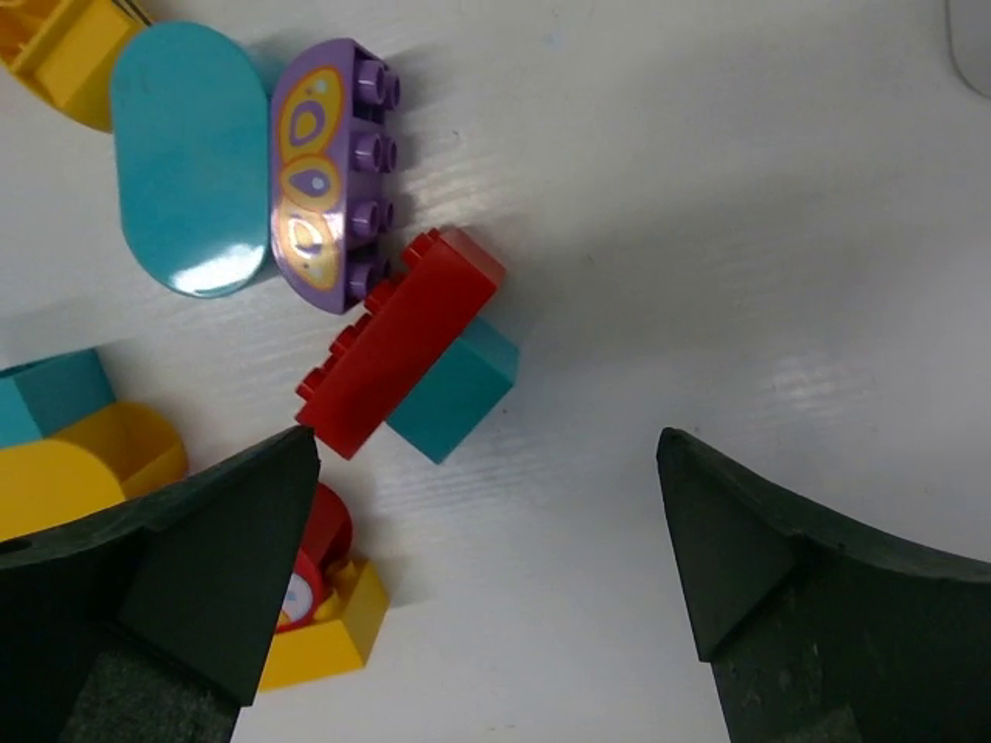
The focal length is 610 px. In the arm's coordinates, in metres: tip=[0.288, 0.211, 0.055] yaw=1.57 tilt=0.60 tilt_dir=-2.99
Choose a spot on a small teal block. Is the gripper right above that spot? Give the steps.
Small teal block: at (473, 375)
Going straight down, the gripper lands at: (493, 425)
Gap right in the image ≈ -0.005 m
Gap up in the image ≈ 0.014 m
Image right, in the arm's axes = (cos(yaw), sin(yaw)) = (cos(1.57), sin(1.57)) = (0.001, 1.000)
Image up, in the arm's axes = (-sin(yaw), cos(yaw)) = (-1.000, 0.001)
Move = gap right · image right + gap up · image up = -0.005 · (0.001, 1.000) + 0.014 · (-1.000, 0.001) = (-0.014, -0.005) m
Target = tip + move = (0.288, 0.211) + (-0.014, -0.005) = (0.274, 0.206) m
Distance to move = √((-0.014)² + (-0.005)²) = 0.015 m
Lined up (within 0.02 m)? 0.015 < 0.02, so yes
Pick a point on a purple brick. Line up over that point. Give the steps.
Purple brick: at (335, 154)
Going straight down, the gripper lands at: (493, 425)
Gap right in the image ≈ -0.036 m
Gap up in the image ≈ 0.068 m
Image right, in the arm's axes = (cos(yaw), sin(yaw)) = (cos(1.57), sin(1.57)) = (0.001, 1.000)
Image up, in the arm's axes = (-sin(yaw), cos(yaw)) = (-1.000, 0.001)
Move = gap right · image right + gap up · image up = -0.036 · (0.001, 1.000) + 0.068 · (-1.000, 0.001) = (-0.068, -0.036) m
Target = tip + move = (0.288, 0.211) + (-0.068, -0.036) = (0.220, 0.175) m
Distance to move = √((-0.068)² + (-0.036)²) = 0.077 m
Lined up before the move (within 0.02 m)? 0.077 ≥ 0.02, so no
